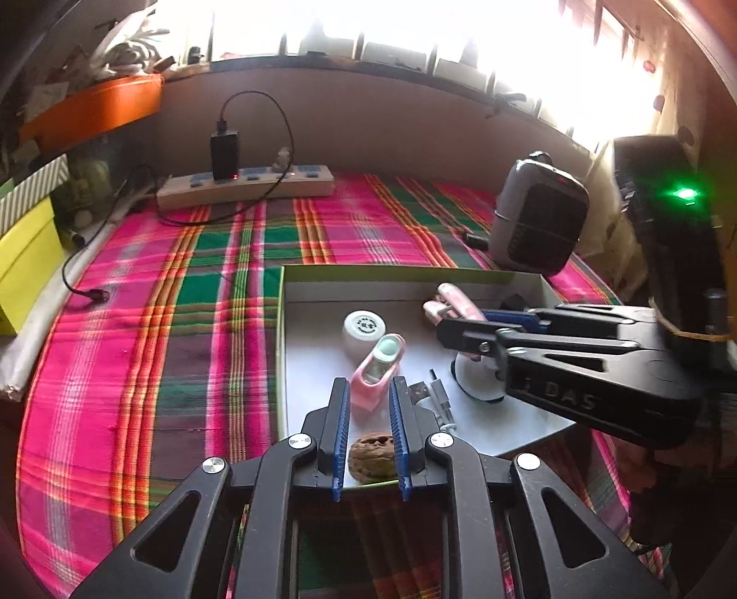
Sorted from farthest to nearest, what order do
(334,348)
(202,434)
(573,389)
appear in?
(334,348) > (202,434) > (573,389)

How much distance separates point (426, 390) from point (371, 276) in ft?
0.299

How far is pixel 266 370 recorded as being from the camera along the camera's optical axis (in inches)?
6.65

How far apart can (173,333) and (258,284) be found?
8.2 cm

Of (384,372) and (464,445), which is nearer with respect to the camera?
(464,445)

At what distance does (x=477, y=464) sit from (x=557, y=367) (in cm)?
4.3

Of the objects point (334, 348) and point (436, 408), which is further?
point (334, 348)

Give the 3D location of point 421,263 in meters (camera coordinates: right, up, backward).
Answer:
(0.054, 0.051, -0.281)

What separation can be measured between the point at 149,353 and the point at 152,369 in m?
0.015

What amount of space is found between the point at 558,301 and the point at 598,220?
64.5 cm

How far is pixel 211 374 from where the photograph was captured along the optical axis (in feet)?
0.519

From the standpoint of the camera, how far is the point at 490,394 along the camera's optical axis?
0.556ft

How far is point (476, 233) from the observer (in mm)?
368

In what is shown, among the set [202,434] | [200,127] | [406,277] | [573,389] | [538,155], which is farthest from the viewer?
[200,127]

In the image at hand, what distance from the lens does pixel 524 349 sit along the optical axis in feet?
0.325

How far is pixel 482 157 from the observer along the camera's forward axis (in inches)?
20.19

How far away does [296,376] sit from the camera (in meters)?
0.168

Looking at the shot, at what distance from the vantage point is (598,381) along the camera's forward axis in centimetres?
6.5

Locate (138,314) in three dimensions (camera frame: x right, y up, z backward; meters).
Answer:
(-0.186, -0.001, -0.175)

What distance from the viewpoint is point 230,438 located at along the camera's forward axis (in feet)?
0.437

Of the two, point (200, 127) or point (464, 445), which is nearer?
point (464, 445)

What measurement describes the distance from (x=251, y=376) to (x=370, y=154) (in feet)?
1.535

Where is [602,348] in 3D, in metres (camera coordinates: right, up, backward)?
(0.094, -0.014, -0.084)
